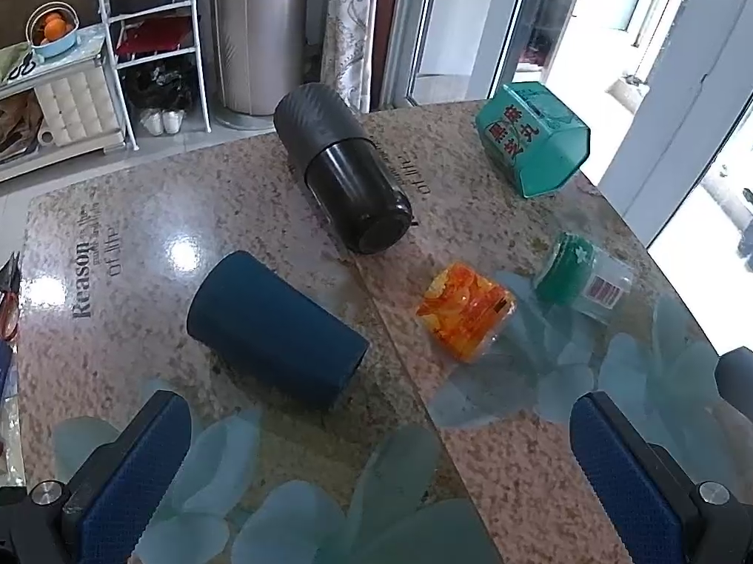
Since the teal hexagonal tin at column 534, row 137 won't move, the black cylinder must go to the right in the image to meet it.
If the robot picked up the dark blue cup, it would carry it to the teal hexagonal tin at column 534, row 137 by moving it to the right in the frame.
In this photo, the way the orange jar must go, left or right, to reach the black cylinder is left.
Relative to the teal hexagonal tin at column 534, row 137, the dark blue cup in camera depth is closer.
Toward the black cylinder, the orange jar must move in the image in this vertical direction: up.
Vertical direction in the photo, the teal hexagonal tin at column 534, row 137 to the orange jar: down.
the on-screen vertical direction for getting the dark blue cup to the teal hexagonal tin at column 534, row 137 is up
